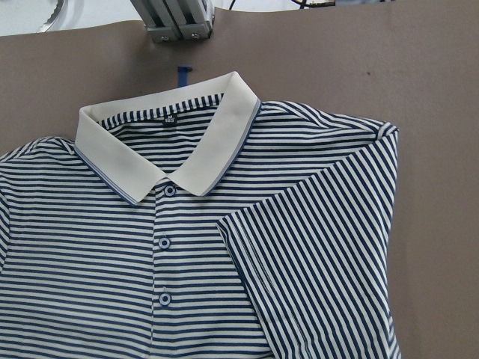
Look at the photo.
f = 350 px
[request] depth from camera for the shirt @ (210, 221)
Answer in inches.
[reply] About 12.8 in from the camera.
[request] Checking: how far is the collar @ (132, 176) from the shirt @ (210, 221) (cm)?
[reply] The distance is about 9.0 cm.
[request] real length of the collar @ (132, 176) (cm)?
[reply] Best guess, 16.7 cm.
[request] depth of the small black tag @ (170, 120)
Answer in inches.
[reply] Roughly 13.5 in from the viewpoint.
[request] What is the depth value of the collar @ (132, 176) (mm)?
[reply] The collar @ (132, 176) sits about 338 mm away.
